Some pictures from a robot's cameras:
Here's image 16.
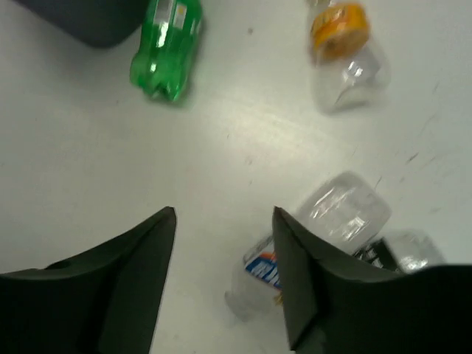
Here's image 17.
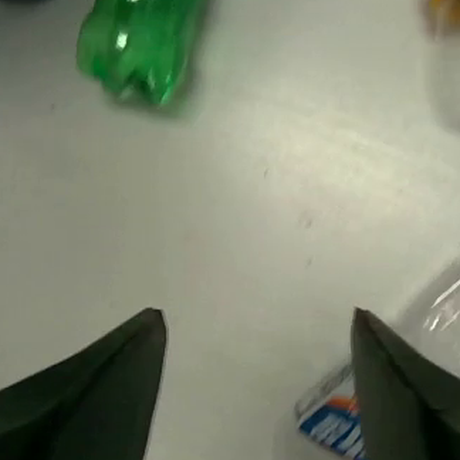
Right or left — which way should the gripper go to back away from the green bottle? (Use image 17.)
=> right
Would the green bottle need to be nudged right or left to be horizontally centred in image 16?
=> right
